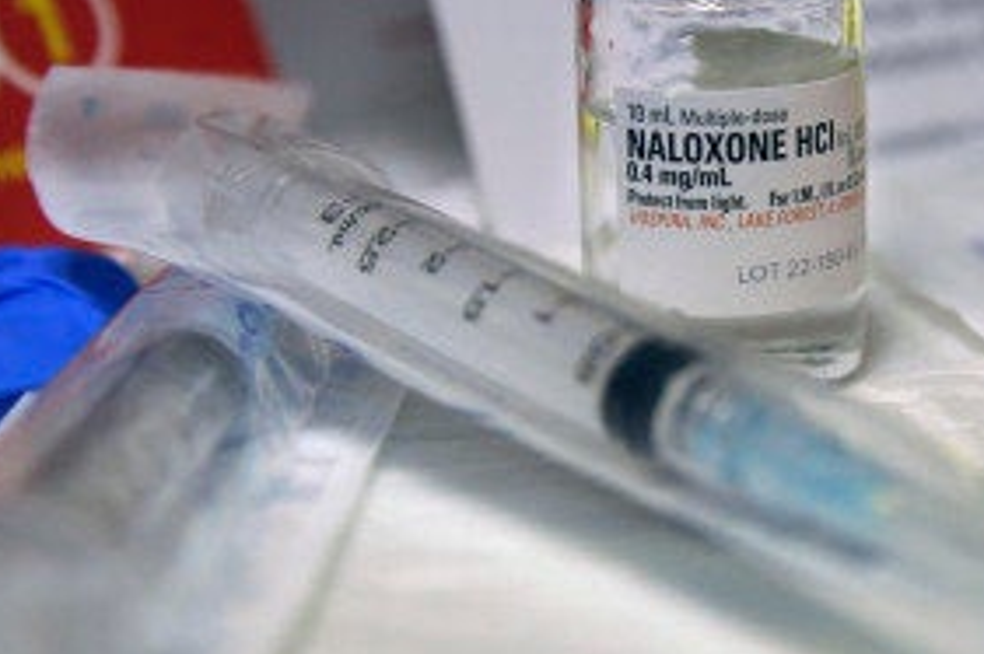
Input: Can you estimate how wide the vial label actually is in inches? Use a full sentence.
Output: Edge to edge, the vial label spans 0.8 in.
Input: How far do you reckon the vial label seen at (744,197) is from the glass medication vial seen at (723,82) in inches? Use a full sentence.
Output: The Euclidean distance from the vial label seen at (744,197) to the glass medication vial seen at (723,82) measures 0.6 in.
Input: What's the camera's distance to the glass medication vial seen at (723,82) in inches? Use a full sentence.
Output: As far as I can tell, the glass medication vial seen at (723,82) is 11.8 in from the camera.
